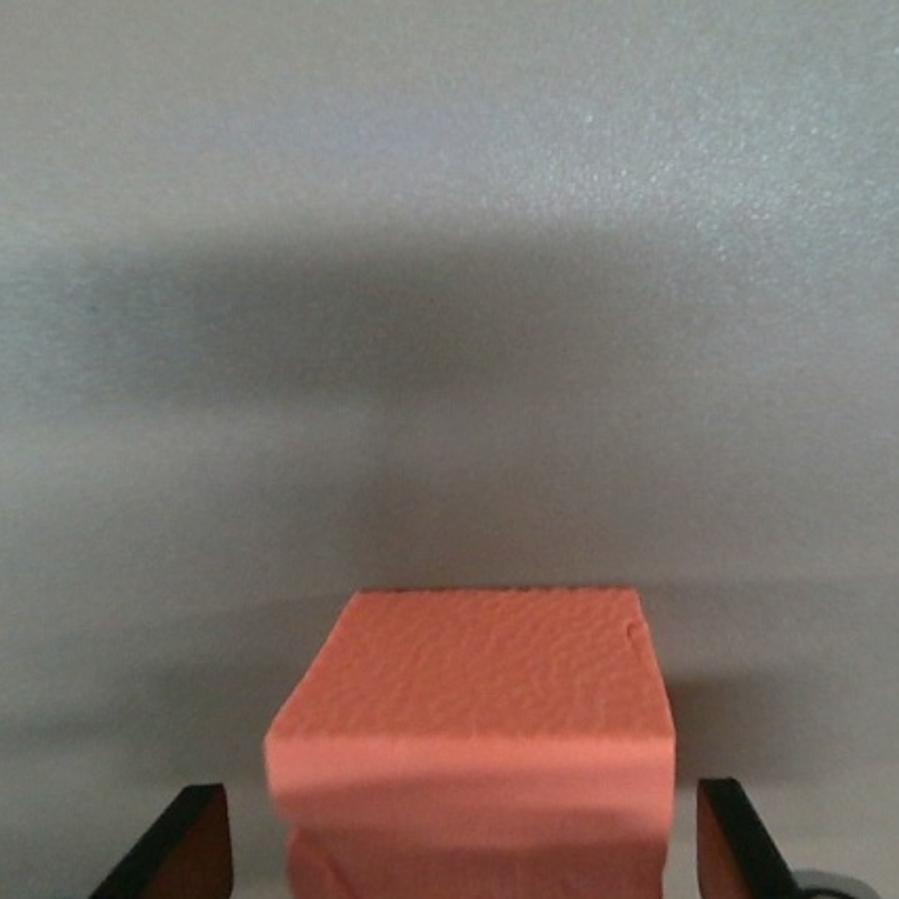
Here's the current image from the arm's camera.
The end effector points straight at the block after shifting 0.1 in to the right and 1.1 in up.
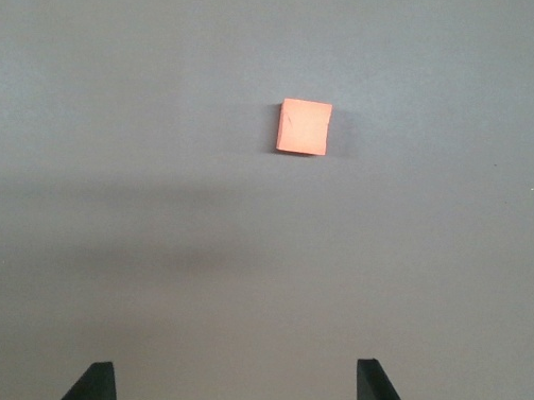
The end effector points straight at the orange block after shifting 2.6 in to the right and 5.5 in up.
